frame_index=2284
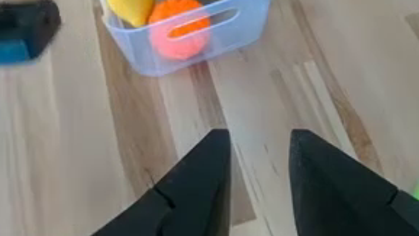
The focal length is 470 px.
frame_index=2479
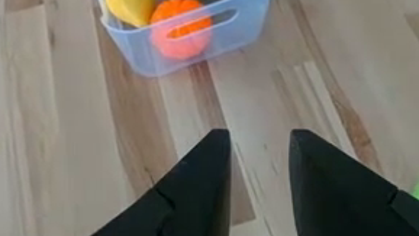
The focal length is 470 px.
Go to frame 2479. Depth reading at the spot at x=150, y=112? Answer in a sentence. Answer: The spot at x=150, y=112 sits 15.4 inches from the camera.
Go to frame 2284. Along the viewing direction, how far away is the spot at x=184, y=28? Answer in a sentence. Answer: The depth of the spot at x=184, y=28 is 13.7 inches.
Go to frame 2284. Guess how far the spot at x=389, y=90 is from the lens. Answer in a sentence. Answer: The picture puts the spot at x=389, y=90 at a depth of 15.1 inches.
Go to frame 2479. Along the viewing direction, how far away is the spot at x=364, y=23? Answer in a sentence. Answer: Looking through the camera, the spot at x=364, y=23 is about 16.2 inches away.
